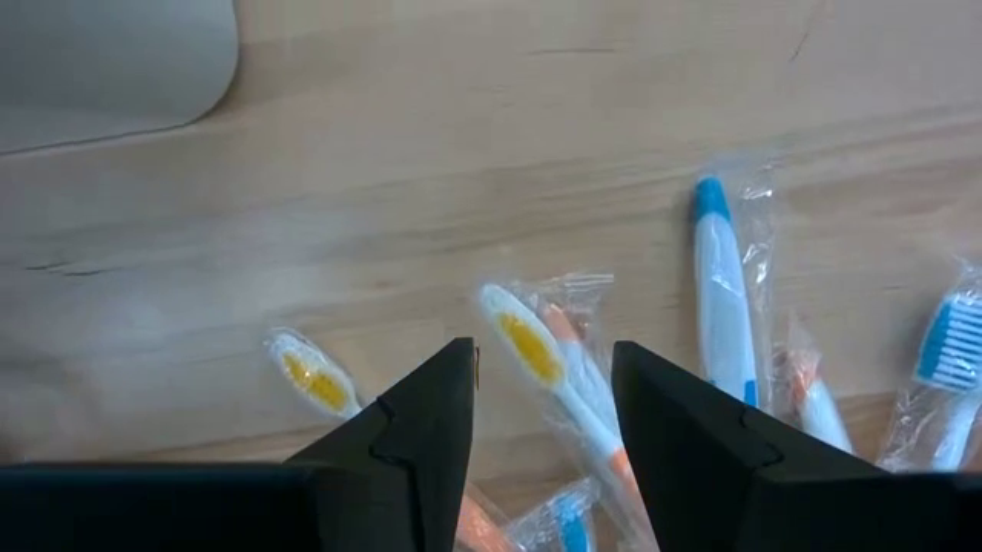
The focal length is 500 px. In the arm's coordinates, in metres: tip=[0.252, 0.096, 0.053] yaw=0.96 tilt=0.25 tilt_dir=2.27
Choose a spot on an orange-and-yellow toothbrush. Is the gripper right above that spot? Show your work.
Orange-and-yellow toothbrush: at (522, 341)
Spot straight below the gripper: (518, 327)
Offset right in the image ≈ 0.002 m
Offset up in the image ≈ -0.005 m
Image right, in the arm's axes = (cos(yaw), sin(yaw)) = (cos(0.96), sin(0.96)) = (0.574, 0.819)
Image up, in the arm's axes = (-sin(yaw), cos(yaw)) = (-0.819, 0.574)
Move = offset right × image right + offset up × image up = 0.002 × (0.574, 0.819) + (-0.005) × (-0.819, 0.574) = (0.005, -0.001) m
Target = tip + move = (0.252, 0.096) + (0.005, -0.001) = (0.257, 0.095) m
Length of the move = √(0.005² + (-0.001)²) = 0.005 m
Lined up (within 0.02 m)? 0.005 < 0.02, so yes
